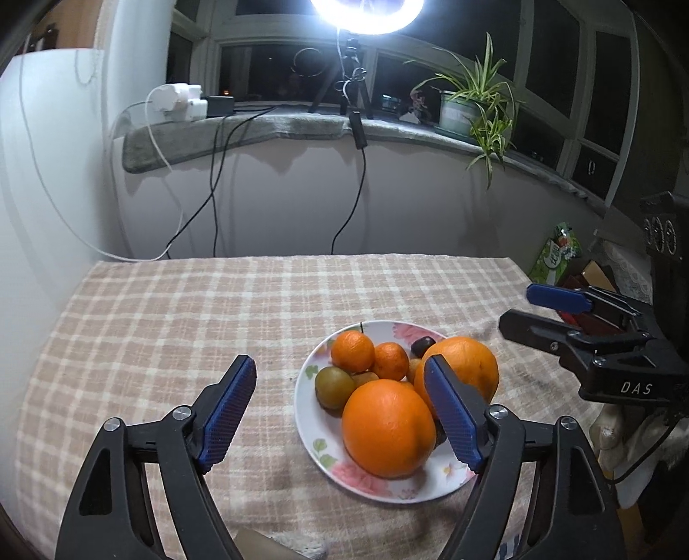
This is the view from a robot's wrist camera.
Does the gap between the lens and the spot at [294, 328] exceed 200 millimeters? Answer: yep
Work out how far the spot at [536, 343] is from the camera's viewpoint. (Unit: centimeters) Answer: The depth is 11.5 centimeters.
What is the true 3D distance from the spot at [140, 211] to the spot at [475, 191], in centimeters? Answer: Best guess: 74.3 centimeters.
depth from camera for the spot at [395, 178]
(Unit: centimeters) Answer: Its depth is about 50.5 centimeters.
